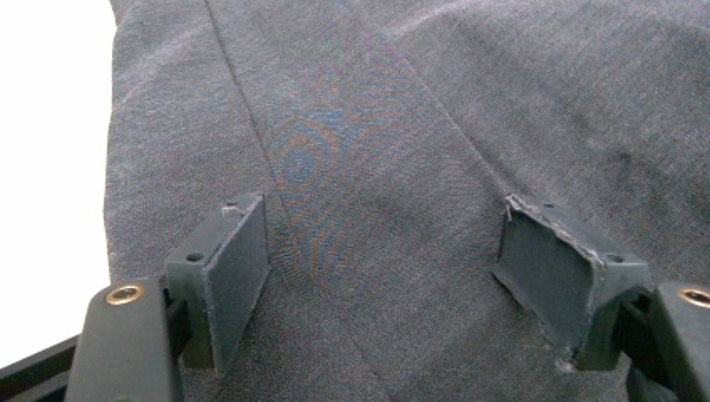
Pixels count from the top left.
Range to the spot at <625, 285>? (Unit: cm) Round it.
6cm
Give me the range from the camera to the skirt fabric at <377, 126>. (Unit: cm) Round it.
12cm
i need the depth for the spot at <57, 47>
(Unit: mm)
155mm
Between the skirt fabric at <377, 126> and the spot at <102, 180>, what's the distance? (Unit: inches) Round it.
4in
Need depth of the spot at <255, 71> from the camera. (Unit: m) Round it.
0.15m
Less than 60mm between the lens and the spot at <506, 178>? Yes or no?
no
